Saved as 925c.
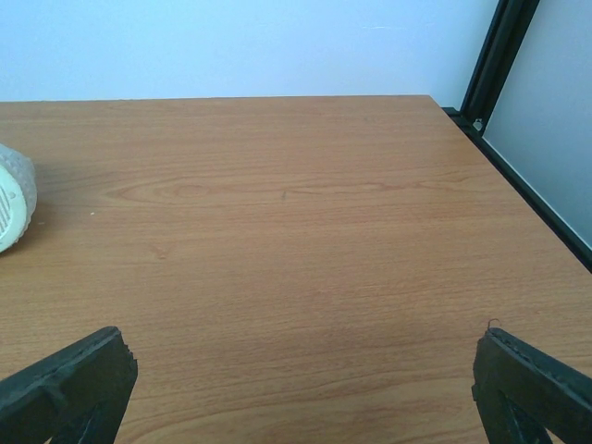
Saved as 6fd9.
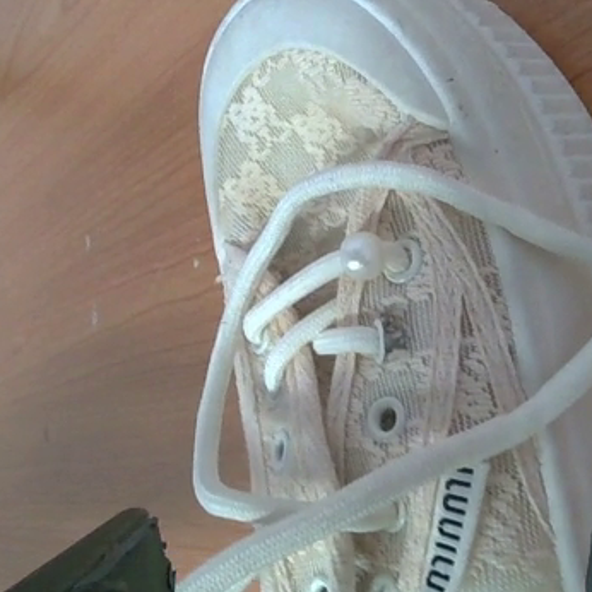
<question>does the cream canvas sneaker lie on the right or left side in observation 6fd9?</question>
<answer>right</answer>
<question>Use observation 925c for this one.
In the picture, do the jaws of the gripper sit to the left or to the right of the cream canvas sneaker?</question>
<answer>right</answer>
